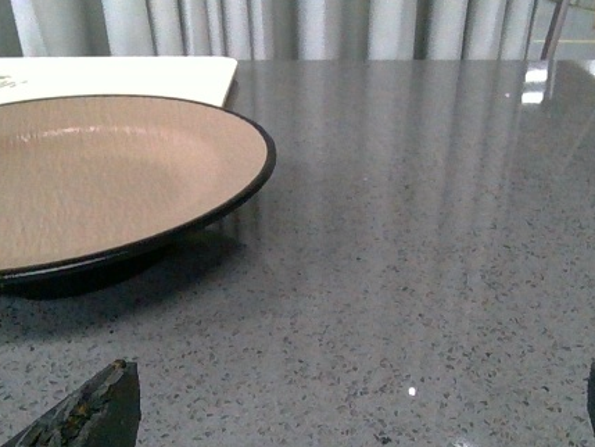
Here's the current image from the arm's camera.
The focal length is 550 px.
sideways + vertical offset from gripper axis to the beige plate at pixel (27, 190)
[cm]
Go 17.0 centimetres left and 5.8 centimetres down.

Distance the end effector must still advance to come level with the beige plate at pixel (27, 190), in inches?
About 8.5 inches along the axis.

